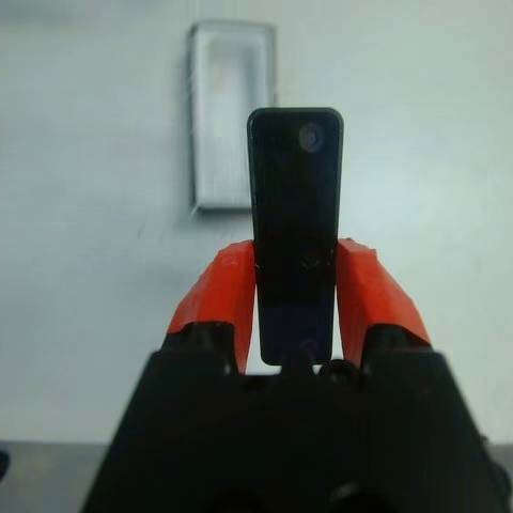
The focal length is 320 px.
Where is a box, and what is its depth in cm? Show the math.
Pixel: (230, 119)
Edges: (231, 20), (231, 210)
Size in pixels = 210 - 20 = 190 px
Actual size ≈ 11.0 cm
Depth = focal length × actual size / size in pixels = 320 × 11.0 / 190 = 18.5 cm
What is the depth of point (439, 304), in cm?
21.3
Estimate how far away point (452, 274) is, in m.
0.216
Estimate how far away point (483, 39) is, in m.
0.231
